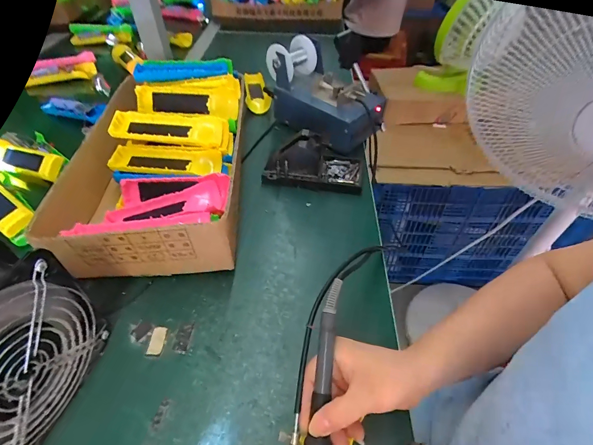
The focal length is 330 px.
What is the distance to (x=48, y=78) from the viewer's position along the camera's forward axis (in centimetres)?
76.1

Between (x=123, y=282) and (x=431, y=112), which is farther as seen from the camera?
(x=431, y=112)

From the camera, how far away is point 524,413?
0.658ft

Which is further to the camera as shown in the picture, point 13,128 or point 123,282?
point 13,128

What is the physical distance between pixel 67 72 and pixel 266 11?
60.7 cm

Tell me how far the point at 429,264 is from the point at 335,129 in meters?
0.793

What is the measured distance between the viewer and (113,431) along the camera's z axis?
296 millimetres

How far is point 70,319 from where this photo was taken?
0.289 meters

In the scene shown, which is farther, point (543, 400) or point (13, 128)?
point (13, 128)

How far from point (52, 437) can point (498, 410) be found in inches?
14.50

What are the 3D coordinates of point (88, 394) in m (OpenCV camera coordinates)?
(-0.201, 0.166, 0.315)

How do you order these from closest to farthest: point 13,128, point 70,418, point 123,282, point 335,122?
point 70,418, point 123,282, point 335,122, point 13,128

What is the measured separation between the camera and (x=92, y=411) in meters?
0.305

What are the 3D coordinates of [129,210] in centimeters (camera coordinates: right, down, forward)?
(-22.6, -1.6, 44.1)

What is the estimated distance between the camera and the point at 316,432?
0.248 metres

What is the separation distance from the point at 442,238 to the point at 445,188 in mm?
249

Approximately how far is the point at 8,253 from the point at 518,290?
0.460 m

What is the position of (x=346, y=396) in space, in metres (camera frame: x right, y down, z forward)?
(0.039, 0.134, 0.252)

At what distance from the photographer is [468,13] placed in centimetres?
79.4

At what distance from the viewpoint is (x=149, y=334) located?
0.357 m

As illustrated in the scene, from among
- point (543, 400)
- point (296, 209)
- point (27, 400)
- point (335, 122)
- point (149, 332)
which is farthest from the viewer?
point (335, 122)

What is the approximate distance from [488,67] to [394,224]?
1.958ft

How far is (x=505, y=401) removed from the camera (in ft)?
0.715
